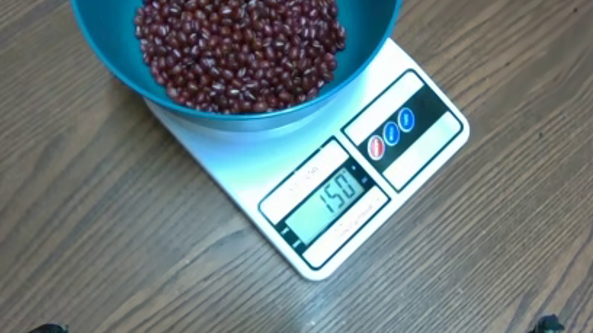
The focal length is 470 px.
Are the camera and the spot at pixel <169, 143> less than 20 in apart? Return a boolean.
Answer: True
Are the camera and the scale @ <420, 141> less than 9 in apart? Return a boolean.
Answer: False
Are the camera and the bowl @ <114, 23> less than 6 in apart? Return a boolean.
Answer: False
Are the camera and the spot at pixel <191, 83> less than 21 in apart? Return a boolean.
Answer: True
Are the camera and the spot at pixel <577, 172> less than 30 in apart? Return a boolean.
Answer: True
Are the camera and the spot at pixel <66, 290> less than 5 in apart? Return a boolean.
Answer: False
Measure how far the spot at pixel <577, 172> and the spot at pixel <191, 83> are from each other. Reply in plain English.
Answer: Around 10.6 in, point to point.
